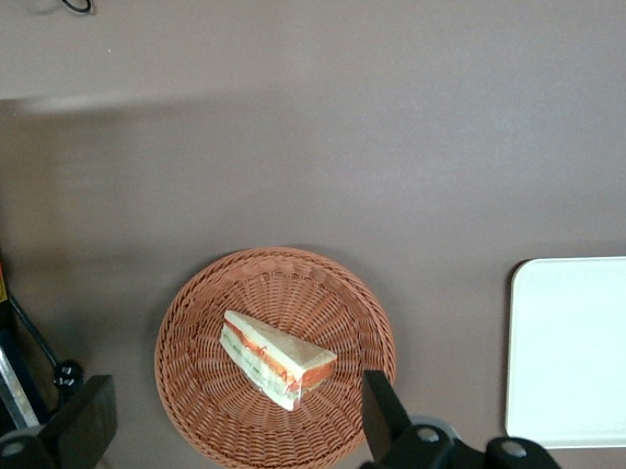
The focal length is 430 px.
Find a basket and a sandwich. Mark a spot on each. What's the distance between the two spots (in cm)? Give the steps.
Basket: at (193, 399), depth ≈ 54.4 cm
Sandwich: at (275, 358), depth ≈ 45.2 cm
Offset in the image plane ≈ 13.5 cm
Depth offset = 54.4 - 45.2 = 9.2 cm
Total distance = sqrt(offset in the image plane^2 + depth offset^2) = sqrt(13.5^2 + 9.2^2) = 16.3 cm
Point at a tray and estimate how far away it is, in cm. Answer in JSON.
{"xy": [576, 348], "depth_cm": 56.0}
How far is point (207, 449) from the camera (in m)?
0.524
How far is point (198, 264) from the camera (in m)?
0.554
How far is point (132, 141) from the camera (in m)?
0.535
